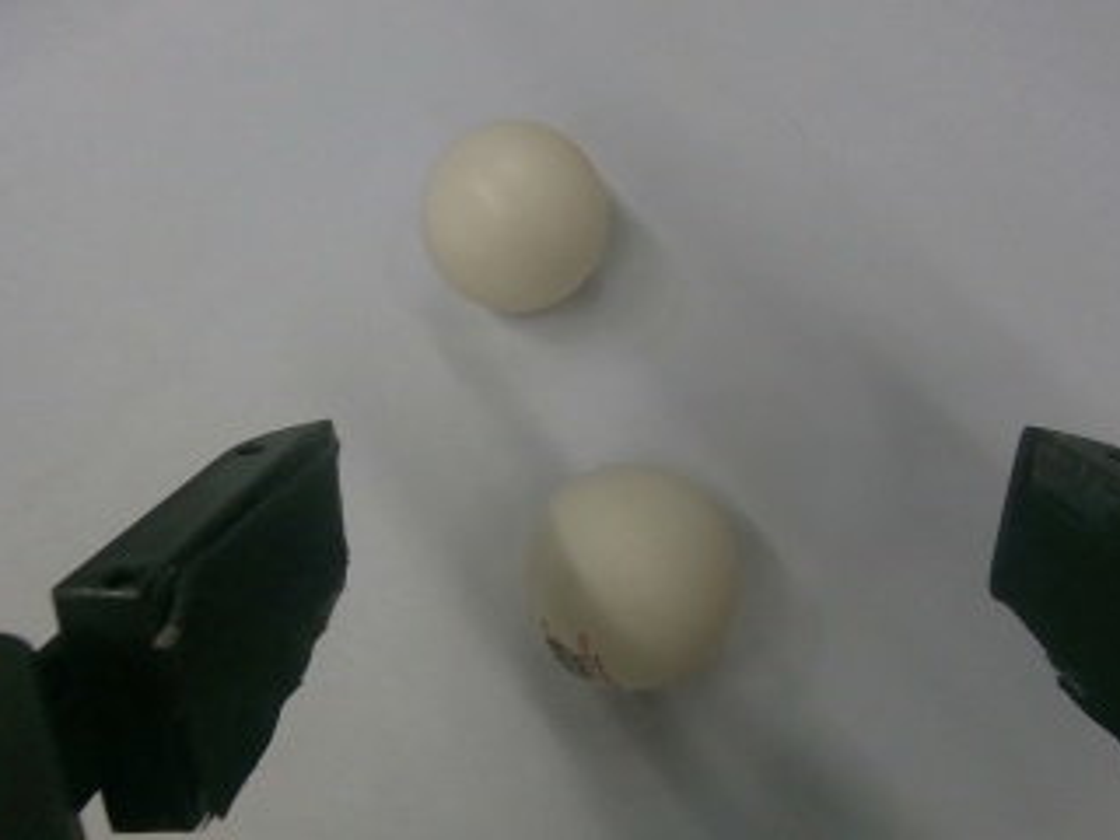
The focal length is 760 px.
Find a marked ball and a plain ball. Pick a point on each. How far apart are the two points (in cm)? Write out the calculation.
Marked ball: at (631, 579), depth ≈ 12.3 cm
Plain ball: at (519, 215), depth ≈ 14.6 cm
Gap in the image plane ≈ 6.8 cm
Depth gap = 14.6 - 12.3 = 2.3 cm
Total distance = √(gap in the image plane² + depth gap²) = √(6.8² + 2.3²) = 7.2 cm
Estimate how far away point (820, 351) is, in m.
0.174
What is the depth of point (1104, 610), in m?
0.076
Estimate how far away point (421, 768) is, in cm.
14.8
